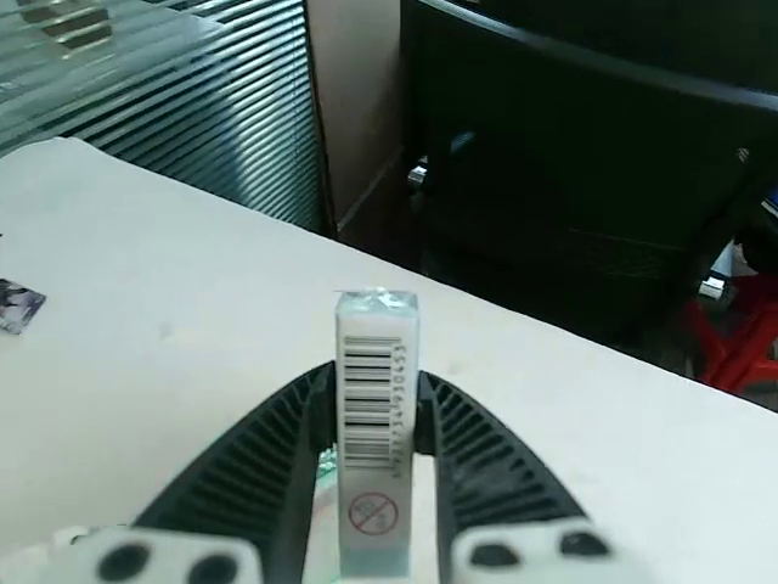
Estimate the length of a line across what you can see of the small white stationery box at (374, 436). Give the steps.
Actual size ≈ 1.8 cm
Edges: (337, 436), (413, 436)
Apparent size = 413 − 337 = 76 px
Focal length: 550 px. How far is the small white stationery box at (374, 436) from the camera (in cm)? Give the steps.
Distance = focal length × actual size ÷ apparent size = 550 × 1.8 ÷ 76 = 13.0 cm
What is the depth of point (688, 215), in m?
0.683
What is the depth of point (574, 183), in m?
0.710
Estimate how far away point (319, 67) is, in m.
1.026
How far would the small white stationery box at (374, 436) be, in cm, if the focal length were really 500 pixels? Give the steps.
Distance = focal length × actual size ÷ apparent size = 500 × 1.8 ÷ 76 = 11.8 cm
